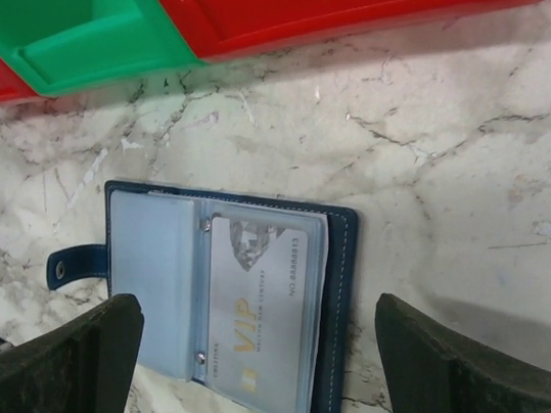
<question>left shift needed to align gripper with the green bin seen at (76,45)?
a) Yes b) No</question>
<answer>a) Yes</answer>
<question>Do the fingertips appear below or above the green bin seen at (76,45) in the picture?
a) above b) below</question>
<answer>b) below</answer>
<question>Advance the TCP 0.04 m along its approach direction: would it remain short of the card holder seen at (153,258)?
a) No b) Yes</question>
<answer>b) Yes</answer>
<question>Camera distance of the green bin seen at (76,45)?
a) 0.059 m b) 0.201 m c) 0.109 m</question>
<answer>b) 0.201 m</answer>
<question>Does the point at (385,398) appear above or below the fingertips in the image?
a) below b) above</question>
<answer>a) below</answer>
